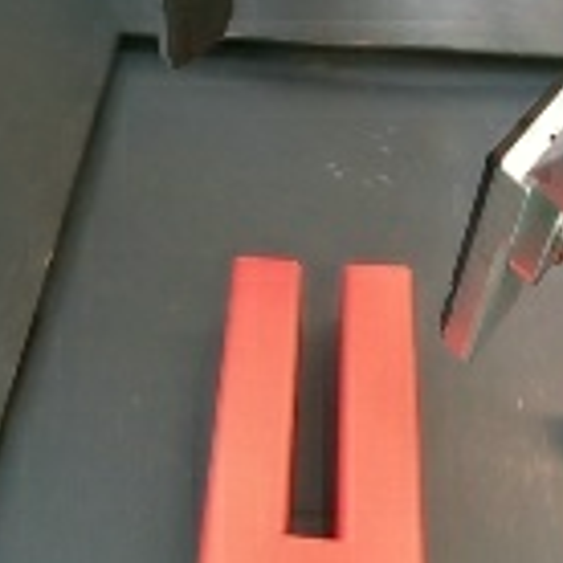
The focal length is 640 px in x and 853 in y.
Which is closest to the camera between the spot at pixel (201,336) and the spot at pixel (552,26)?

spot at pixel (201,336)

How far from the camera would you say the spot at pixel (246,560) is (metres)? Leave out the unit.

0.179

dist the spot at pixel (471,528) to the spot at pixel (246,560) (metres)? Leave out the unit.

0.076

Taking depth into account, what's the distance between the spot at pixel (254,520) and the spot at pixel (552,26) (metres)? Leave out the unit.

0.220

Looking at this photo, what's the depth of the spot at pixel (401,381) (metres)? Leave out the unit.

0.204

The spot at pixel (471,528) — depth (metres)? Leave out the unit.

0.206

What's the depth of the spot at pixel (254,520) in this frame (metres)? Leave out the unit.

0.184

What distance separates the spot at pixel (507,165) from the camera (metres)? Leave out the unit.

0.104

